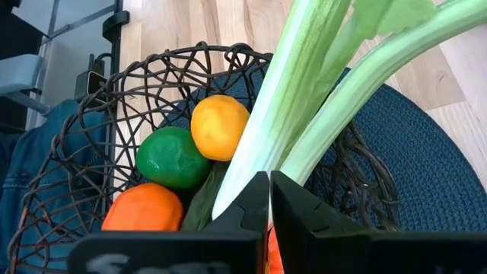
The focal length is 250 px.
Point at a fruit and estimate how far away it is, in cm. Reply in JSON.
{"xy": [221, 114], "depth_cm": 20.4}
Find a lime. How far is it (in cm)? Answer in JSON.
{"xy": [171, 163], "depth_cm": 23.1}
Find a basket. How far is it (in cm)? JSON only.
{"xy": [166, 77], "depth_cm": 24.1}
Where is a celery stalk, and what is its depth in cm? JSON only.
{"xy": [460, 14], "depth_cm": 11.0}
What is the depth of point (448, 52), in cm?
23.7
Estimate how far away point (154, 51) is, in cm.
37.8
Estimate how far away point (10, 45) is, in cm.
167.7
